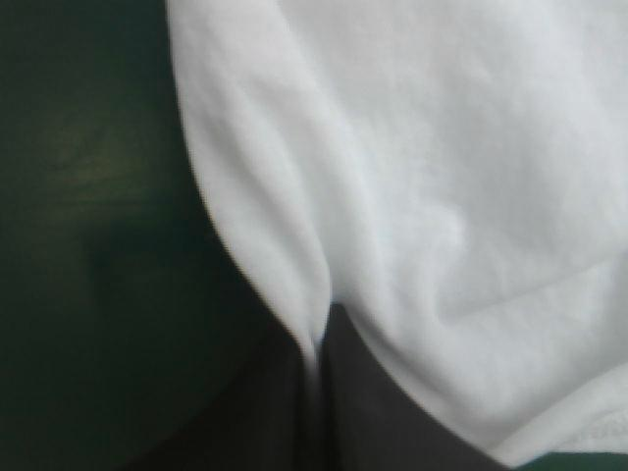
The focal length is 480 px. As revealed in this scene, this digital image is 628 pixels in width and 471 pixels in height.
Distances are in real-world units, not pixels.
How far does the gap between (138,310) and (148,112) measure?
0.045 metres

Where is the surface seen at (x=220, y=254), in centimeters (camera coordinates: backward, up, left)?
(-10.7, -1.0, 2.0)

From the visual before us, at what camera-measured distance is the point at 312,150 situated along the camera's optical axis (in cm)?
10.1

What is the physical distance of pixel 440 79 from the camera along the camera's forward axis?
0.327ft

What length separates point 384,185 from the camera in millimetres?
105

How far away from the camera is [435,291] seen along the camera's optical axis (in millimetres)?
110

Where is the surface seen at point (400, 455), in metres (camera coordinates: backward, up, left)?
(-0.061, -0.030, -0.011)

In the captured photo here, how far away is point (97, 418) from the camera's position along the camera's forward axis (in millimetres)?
121

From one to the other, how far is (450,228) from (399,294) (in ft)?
0.062

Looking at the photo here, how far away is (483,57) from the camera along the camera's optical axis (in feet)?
0.321

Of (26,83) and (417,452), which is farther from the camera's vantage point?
(26,83)

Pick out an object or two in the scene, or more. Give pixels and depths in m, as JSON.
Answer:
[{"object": "cloth", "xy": [316, 339], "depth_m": 0.103}]

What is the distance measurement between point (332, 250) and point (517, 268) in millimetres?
42

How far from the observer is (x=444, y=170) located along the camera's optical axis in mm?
105

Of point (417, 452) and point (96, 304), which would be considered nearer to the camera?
point (417, 452)

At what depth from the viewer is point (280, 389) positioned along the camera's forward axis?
0.079m

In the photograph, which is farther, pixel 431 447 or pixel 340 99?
pixel 340 99

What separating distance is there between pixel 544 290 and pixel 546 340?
13 mm
